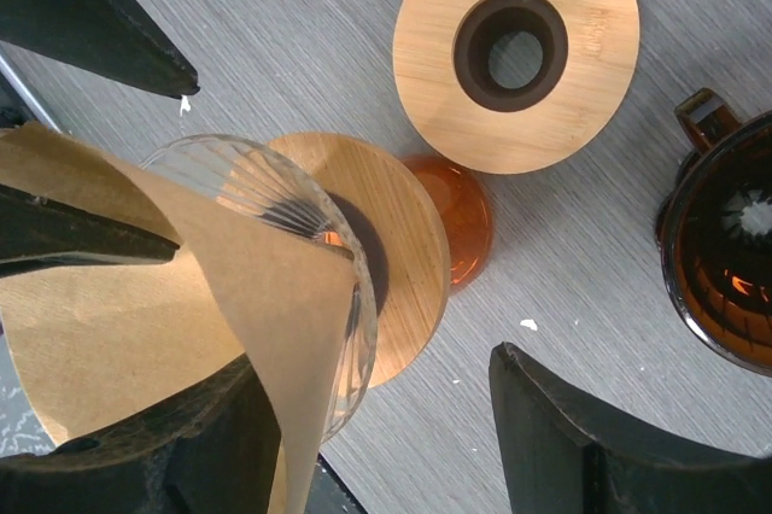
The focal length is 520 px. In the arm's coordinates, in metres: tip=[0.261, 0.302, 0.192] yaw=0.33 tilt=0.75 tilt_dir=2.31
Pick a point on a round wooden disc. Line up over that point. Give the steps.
Round wooden disc: pixel (502, 141)
Where the gripper would land: (427, 317)
Gap right in the image ≈ 0.006 m
Gap up in the image ≈ 0.067 m
Image right, in the arm's axes = (cos(yaw), sin(yaw)) = (cos(0.33), sin(0.33)) = (0.946, 0.324)
Image up, in the arm's axes = (-sin(yaw), cos(yaw)) = (-0.324, 0.946)
Move = gap right × image right + gap up × image up = 0.006 × (0.946, 0.324) + 0.067 × (-0.324, 0.946) = (-0.016, 0.065) m
New position = tip + move = (0.261, 0.302) + (-0.016, 0.065) = (0.245, 0.367) m
Distance to move = √((-0.016)² + 0.065²) = 0.067 m
Already lined up (within 0.02 m)? 0.067 ≥ 0.02, so no
